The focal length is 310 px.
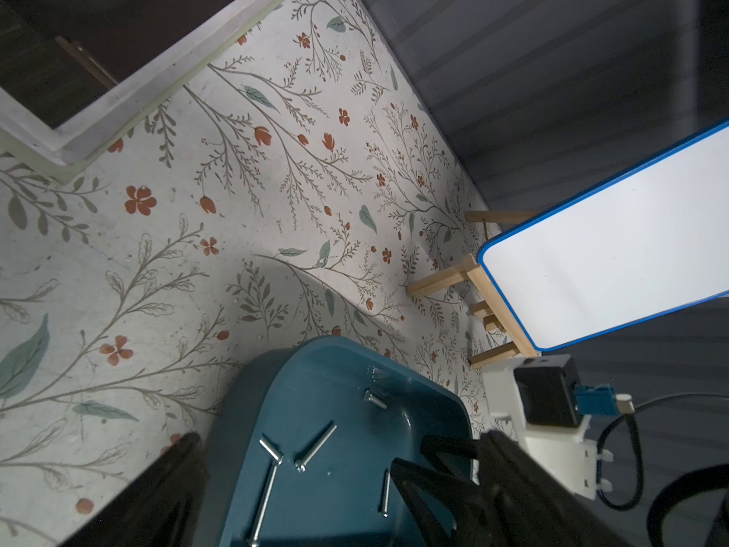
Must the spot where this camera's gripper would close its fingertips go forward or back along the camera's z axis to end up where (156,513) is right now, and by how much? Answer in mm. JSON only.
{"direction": "back", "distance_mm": 27}

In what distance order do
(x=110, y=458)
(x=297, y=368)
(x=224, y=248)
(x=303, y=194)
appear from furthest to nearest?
(x=303, y=194), (x=297, y=368), (x=224, y=248), (x=110, y=458)

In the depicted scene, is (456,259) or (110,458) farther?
(456,259)

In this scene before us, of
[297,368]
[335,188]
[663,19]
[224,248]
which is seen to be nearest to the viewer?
[224,248]

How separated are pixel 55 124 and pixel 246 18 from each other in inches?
6.68

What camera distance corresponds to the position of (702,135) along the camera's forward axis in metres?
0.247

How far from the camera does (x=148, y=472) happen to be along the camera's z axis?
0.238 ft

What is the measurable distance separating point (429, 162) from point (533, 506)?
0.417 m

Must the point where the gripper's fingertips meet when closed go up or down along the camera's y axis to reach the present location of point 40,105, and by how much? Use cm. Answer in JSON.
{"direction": "up", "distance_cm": 11.1}

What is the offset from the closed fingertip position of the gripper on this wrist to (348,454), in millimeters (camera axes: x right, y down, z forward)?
(-6, 94, 167)

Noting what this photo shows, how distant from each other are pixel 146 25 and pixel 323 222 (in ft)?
0.542

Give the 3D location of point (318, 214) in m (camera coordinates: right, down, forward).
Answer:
(-0.042, -0.049, 0.269)

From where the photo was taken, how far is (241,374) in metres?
0.195

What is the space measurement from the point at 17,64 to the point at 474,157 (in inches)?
22.19

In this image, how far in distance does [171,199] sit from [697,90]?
0.585 meters

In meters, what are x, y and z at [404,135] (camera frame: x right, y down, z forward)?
(0.049, -0.164, 0.396)

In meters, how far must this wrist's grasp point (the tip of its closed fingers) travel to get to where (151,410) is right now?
0.129

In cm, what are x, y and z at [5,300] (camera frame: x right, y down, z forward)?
(-15.9, 1.1, 12.2)

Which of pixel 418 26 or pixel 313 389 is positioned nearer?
pixel 313 389

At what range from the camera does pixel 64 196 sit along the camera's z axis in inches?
5.53

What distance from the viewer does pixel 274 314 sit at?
0.736ft

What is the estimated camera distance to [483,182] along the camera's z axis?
59.8 centimetres

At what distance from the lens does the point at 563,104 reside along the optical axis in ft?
1.473

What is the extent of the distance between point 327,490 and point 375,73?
1.312ft

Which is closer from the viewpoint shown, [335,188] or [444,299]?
[335,188]

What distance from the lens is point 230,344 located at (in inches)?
7.75

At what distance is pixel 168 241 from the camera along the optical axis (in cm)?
17.5
